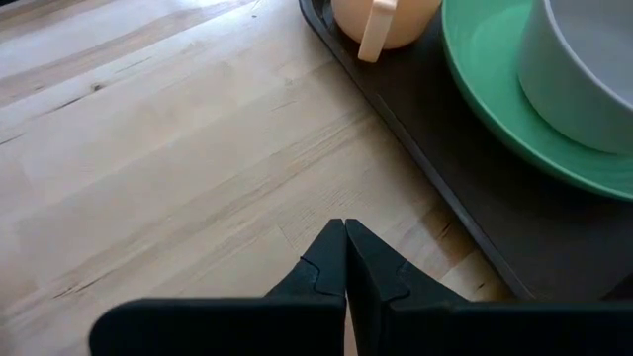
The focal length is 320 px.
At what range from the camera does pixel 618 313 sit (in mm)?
34

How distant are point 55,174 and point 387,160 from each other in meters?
0.227

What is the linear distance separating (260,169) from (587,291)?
234mm

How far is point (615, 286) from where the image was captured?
0.213m

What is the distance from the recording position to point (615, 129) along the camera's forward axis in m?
0.197

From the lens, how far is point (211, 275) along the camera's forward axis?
198 millimetres

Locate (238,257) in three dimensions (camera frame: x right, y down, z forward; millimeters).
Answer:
(-51, 49, 203)

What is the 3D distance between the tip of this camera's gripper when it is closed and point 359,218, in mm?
111

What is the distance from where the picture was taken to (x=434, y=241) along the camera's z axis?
0.713ft

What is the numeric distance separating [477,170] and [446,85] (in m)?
0.076

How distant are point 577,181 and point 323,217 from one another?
16.3 cm

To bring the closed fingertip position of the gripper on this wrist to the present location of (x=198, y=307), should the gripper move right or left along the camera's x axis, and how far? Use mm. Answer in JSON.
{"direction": "left", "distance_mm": 23}

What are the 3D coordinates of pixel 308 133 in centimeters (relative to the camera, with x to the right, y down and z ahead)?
(-0.8, -3.5, 23.8)

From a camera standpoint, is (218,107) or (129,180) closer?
(129,180)

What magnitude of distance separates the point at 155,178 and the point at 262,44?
0.446ft

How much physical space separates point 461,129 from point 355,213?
0.109 m

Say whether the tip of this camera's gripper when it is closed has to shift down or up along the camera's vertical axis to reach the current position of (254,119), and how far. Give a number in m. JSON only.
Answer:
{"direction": "up", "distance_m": 0.065}

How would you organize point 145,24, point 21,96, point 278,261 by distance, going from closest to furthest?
point 278,261
point 21,96
point 145,24

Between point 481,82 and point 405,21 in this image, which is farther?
point 481,82

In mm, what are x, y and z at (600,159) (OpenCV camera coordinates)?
(211, -16, 237)

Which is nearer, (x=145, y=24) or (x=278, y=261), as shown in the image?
(x=278, y=261)

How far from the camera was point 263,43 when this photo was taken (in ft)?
0.865

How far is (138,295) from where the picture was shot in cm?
19.0

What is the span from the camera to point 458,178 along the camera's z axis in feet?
0.761

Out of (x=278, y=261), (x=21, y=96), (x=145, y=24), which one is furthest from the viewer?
(x=145, y=24)

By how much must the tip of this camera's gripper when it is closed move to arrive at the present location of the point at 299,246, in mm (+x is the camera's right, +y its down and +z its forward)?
(-23, 24, 98)

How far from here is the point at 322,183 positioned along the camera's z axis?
22.5 cm
